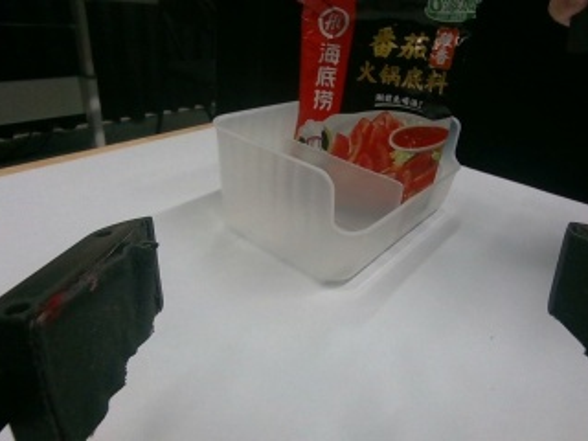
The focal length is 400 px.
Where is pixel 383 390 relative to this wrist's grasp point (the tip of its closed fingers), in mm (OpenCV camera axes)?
(34, 89, 111)

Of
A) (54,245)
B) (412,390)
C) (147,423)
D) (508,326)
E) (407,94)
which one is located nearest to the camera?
(147,423)

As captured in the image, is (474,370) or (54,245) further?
(54,245)

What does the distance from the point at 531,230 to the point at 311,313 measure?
11.13 inches

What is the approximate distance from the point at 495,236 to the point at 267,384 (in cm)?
28.7

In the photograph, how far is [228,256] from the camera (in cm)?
32.0

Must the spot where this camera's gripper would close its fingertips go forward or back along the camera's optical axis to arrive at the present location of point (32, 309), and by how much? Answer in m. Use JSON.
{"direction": "back", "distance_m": 0.052}

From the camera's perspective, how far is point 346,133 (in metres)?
0.369

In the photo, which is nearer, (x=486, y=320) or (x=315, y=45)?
(x=486, y=320)

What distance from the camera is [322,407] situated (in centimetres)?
21.2

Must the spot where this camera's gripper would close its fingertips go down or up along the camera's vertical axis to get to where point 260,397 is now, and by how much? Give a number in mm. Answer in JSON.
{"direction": "down", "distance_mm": 88}

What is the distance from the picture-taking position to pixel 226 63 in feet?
5.155

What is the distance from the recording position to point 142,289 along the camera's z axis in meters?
0.088

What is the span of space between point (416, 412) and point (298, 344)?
0.078 meters

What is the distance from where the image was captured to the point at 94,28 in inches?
83.41

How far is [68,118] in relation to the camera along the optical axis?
215.9 cm

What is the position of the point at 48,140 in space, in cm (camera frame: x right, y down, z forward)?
(-122.5, -40.1, 206.8)

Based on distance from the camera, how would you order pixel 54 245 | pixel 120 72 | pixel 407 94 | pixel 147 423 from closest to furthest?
pixel 147 423, pixel 54 245, pixel 407 94, pixel 120 72

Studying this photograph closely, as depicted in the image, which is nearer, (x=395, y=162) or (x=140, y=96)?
(x=395, y=162)

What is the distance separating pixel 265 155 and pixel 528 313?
0.229 metres

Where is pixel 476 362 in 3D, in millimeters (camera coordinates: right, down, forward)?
(117, 91, 247)

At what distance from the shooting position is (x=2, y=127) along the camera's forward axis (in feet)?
6.492

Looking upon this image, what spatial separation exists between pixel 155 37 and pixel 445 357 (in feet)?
8.442

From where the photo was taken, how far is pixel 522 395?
0.745 ft

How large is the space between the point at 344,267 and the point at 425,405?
0.347 ft

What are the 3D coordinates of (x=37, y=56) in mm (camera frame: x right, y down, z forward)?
(-1136, -732, 1836)

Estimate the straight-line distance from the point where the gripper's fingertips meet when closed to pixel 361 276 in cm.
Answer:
20.8
